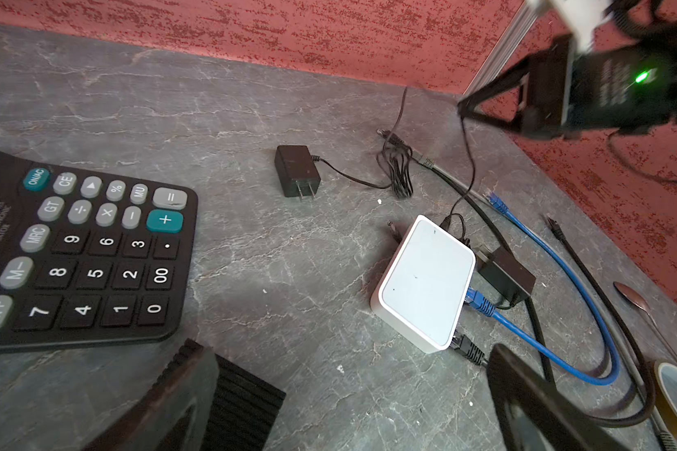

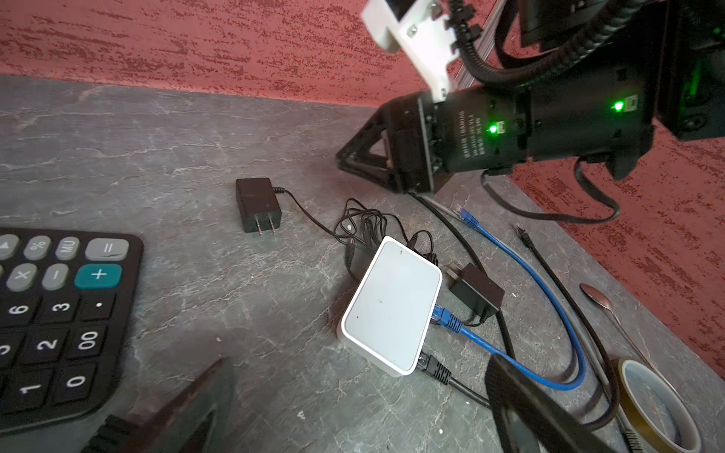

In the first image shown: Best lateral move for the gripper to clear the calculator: right.
